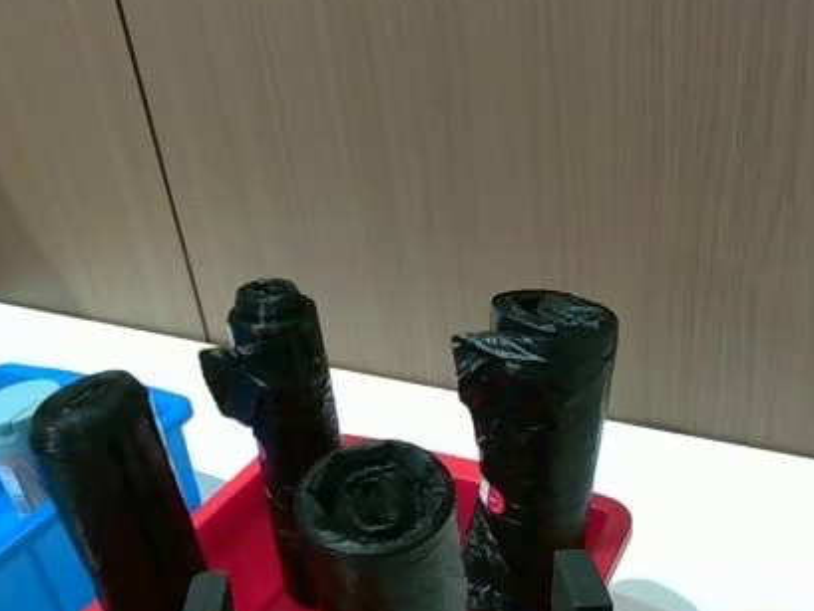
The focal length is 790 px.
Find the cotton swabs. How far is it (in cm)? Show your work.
Pixel: (6, 438)
Edges: (7, 493), (18, 382)
Apparent size = √((18 - 7)² + (493 - 382)²) = 112 px
True size ≈ 6.4 cm
Depth = focal length × true size / apparent size = 790 × 6.4 / 112 = 45.1 cm
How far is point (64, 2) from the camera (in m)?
0.594
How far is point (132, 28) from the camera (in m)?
0.569
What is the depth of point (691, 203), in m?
0.413
